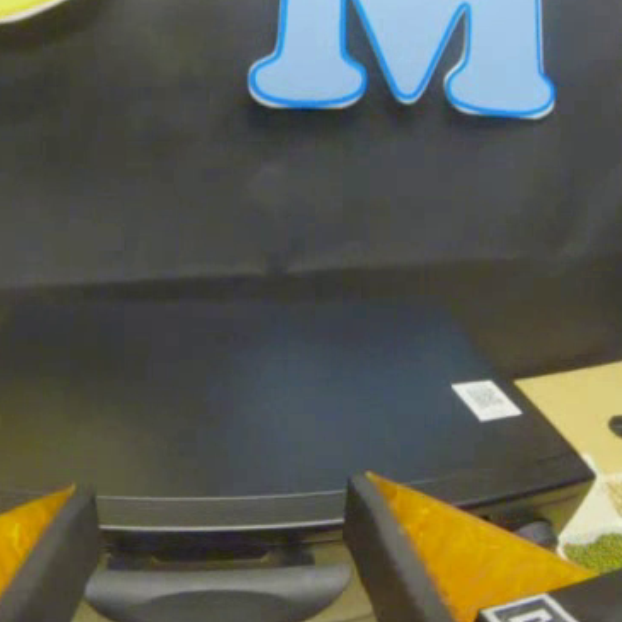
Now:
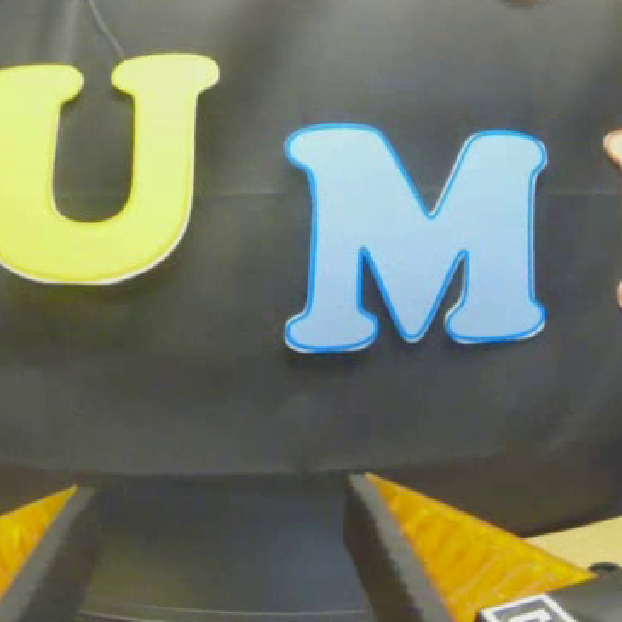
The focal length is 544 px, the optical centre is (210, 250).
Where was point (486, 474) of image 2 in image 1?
[492, 286]
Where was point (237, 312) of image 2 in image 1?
[187, 65]
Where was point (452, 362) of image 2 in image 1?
[452, 137]
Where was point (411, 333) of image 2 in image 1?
[405, 91]
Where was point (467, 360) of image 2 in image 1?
[469, 137]
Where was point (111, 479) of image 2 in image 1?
[30, 293]
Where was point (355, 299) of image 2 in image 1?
[337, 42]
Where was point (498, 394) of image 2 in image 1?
[506, 186]
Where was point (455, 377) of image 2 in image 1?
[456, 157]
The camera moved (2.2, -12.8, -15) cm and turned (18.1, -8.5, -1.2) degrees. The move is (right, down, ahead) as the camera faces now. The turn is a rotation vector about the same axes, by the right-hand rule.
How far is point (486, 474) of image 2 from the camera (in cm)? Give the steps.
In image 1: (492, 286)
Lens distortion: too large to triangulate
Depth by eye ≈ 62.4 cm
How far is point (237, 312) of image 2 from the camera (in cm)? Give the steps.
In image 1: (187, 65)
Lens distortion: too large to triangulate
Depth by eye ≈ 67.3 cm
